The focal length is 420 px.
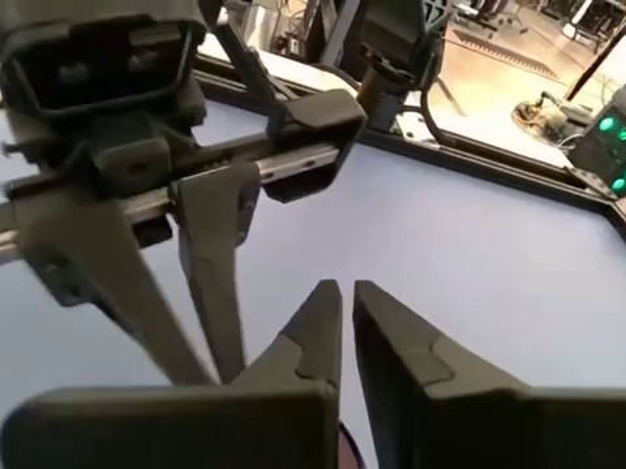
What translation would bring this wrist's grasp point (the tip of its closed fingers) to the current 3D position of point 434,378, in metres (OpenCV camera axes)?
(0.010, 0.002, -0.048)

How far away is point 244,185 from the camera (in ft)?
0.46

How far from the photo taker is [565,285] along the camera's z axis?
0.44 m

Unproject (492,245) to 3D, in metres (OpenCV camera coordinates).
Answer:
(0.186, 0.011, 0.446)

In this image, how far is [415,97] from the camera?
518 mm

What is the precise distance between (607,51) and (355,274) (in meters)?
3.94

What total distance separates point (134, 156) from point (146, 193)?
15 millimetres

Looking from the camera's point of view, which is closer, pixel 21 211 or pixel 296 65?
pixel 21 211

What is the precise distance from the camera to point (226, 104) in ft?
1.55

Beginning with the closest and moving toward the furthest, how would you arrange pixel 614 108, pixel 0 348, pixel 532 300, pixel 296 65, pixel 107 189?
pixel 107 189 → pixel 0 348 → pixel 532 300 → pixel 296 65 → pixel 614 108

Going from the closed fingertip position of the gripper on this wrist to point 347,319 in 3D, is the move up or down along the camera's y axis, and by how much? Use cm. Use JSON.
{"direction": "down", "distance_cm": 4.3}

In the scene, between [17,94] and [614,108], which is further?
[614,108]

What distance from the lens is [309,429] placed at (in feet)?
0.12

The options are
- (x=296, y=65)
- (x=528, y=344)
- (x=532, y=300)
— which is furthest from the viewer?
(x=296, y=65)

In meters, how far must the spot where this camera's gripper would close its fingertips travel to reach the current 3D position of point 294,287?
0.20

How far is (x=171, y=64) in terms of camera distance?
12.3 cm

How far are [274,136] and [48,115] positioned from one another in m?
0.07

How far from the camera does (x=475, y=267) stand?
0.41 m

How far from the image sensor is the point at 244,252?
321 millimetres

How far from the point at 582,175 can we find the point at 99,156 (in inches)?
27.17

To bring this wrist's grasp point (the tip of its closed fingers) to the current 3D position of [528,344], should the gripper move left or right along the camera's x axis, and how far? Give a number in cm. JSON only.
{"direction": "right", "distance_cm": 17.1}

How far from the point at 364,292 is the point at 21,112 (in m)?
0.11

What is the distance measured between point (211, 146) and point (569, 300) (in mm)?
407

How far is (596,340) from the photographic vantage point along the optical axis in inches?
15.29

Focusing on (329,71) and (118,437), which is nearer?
(118,437)

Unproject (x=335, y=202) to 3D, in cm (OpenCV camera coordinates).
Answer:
(2.1, -3.1, 40.8)

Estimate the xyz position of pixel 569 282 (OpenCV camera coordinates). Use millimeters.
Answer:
(265, 49, 444)
